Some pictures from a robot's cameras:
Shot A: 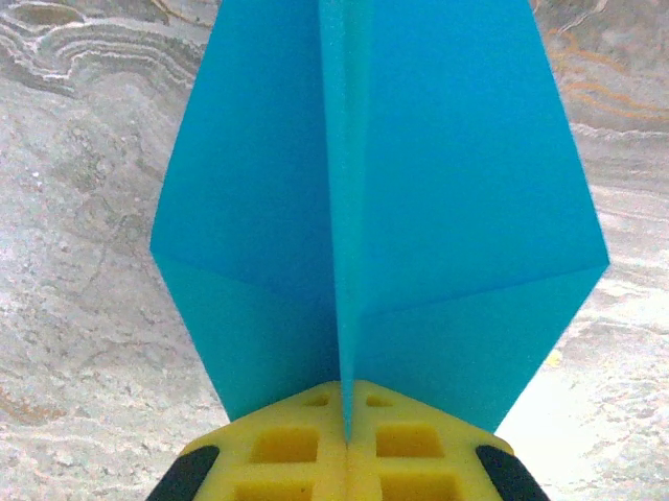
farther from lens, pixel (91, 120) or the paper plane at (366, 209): pixel (91, 120)
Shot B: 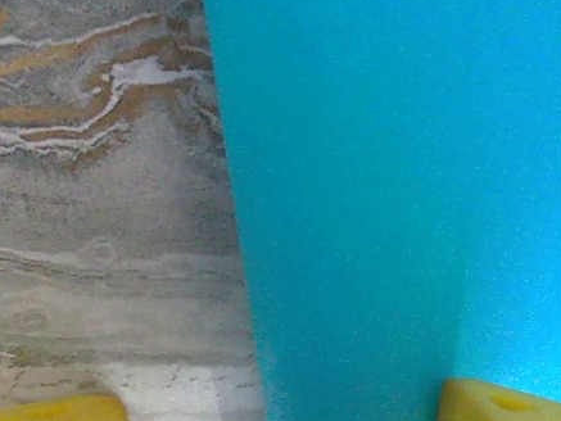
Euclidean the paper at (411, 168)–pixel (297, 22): 0.027 metres
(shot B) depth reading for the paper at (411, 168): 0.074 metres
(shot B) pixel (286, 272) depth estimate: 0.077 metres
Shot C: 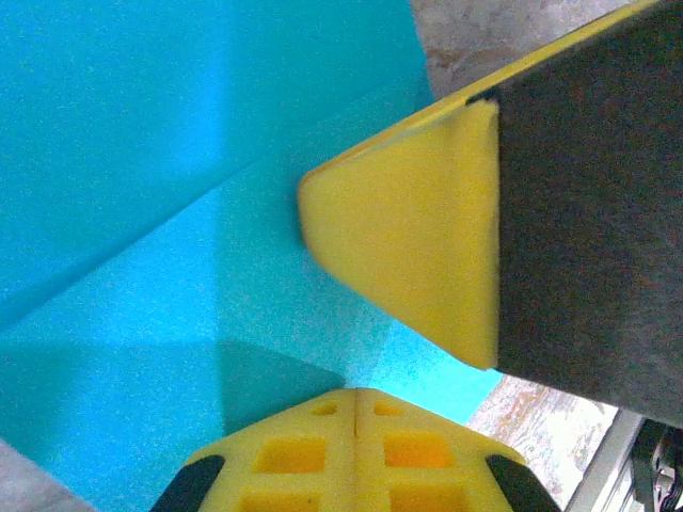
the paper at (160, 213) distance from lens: 0.064 metres
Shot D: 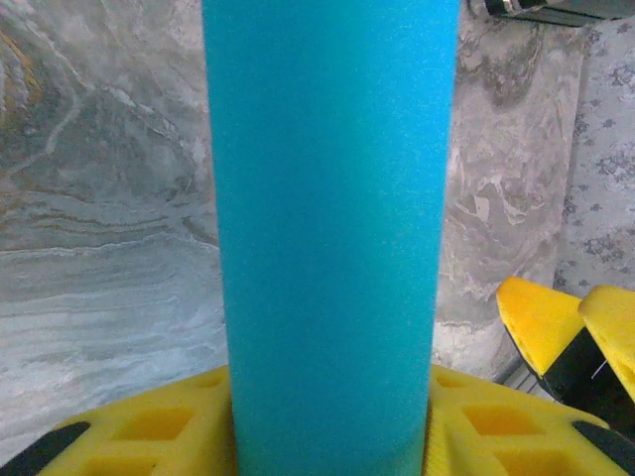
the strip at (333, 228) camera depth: 0.054 metres
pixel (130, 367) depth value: 0.149 metres
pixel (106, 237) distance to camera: 0.135 metres
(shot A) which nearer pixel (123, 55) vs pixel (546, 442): pixel (123, 55)
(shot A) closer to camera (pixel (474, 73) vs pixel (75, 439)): pixel (474, 73)
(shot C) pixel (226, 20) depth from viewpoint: 0.065 metres
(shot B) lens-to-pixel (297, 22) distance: 0.063 metres
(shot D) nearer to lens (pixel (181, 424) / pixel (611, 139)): pixel (181, 424)
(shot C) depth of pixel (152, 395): 0.066 metres
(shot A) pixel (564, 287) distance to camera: 0.087 metres
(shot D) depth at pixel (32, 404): 0.129 metres
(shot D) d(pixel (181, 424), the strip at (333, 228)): 0.047 metres
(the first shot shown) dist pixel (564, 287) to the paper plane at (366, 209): 0.046 metres
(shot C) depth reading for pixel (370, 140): 0.075 metres
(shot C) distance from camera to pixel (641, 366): 0.049 metres
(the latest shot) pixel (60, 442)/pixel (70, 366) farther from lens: pixel (70, 366)
